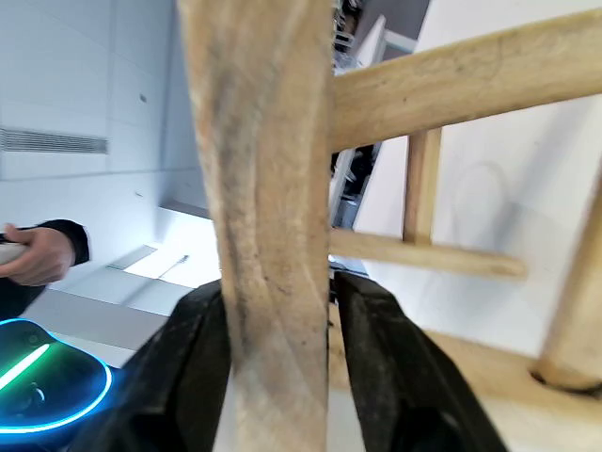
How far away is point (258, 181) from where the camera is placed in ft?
0.220

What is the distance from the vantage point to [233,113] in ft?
0.209

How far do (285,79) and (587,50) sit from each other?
9.3 cm

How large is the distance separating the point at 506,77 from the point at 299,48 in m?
0.070

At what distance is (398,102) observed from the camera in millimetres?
93

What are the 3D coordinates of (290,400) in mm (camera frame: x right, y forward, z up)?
(-2, 83, -44)

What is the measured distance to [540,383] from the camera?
10.8 cm

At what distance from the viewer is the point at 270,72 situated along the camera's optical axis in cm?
6.2

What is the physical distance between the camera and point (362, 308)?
0.072 meters

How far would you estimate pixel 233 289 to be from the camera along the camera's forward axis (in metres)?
0.074

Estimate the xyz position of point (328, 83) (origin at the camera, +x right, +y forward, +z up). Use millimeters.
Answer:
(7, 64, 37)

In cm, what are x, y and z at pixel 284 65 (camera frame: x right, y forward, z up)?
(-0.3, 6.2, 4.0)

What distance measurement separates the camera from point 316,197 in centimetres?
6.8

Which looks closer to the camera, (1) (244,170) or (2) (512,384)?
(1) (244,170)

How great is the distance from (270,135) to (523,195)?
22.6 centimetres

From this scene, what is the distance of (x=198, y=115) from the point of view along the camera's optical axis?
0.211ft

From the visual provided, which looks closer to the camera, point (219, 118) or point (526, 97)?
point (219, 118)

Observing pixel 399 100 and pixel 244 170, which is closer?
pixel 244 170

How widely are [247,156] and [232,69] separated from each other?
0.018m

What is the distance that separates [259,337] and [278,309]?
0.010 m
